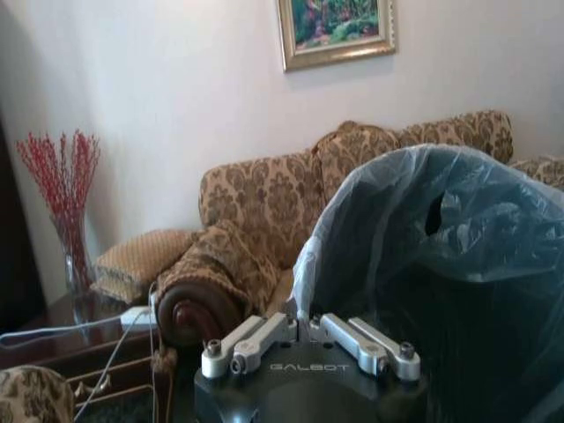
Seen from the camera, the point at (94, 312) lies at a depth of 146 cm.
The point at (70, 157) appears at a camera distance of 182 cm.
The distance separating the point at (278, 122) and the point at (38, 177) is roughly 146 cm.
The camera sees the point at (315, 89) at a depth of 205 cm.
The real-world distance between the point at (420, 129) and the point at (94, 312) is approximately 206 cm.
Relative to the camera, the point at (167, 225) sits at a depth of 199 cm.
